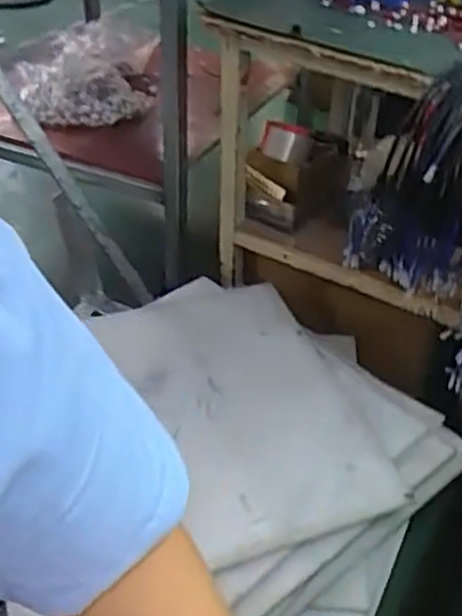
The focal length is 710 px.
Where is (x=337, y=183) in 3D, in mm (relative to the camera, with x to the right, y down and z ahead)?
(228, -265, 1499)

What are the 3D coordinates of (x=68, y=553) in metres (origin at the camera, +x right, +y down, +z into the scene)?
(-0.066, 0.100, 0.300)

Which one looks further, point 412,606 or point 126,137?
point 126,137

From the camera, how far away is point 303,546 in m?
1.062

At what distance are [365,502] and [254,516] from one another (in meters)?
0.170

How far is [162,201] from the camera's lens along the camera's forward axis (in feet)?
5.126

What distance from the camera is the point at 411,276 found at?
3.929 feet

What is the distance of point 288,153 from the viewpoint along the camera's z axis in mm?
1474

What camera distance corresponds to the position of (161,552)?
35.9cm

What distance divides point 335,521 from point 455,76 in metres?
0.696

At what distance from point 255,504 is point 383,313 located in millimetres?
506

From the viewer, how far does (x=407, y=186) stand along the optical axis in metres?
1.242

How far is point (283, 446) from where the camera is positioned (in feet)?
3.887

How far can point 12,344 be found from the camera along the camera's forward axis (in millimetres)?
229

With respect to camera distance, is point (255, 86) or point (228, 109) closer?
point (228, 109)

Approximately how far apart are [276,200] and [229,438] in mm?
506

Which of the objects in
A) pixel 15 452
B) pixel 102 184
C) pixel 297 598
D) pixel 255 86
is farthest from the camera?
pixel 255 86

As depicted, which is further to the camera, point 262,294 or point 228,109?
point 262,294

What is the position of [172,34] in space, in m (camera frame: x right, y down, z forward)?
(-0.109, -0.509, 1.320)

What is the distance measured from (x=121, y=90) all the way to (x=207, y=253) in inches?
18.22

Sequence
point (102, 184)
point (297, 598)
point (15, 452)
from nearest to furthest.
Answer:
point (15, 452) < point (297, 598) < point (102, 184)

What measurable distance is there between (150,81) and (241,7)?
571 mm

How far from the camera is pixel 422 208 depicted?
123.8 centimetres
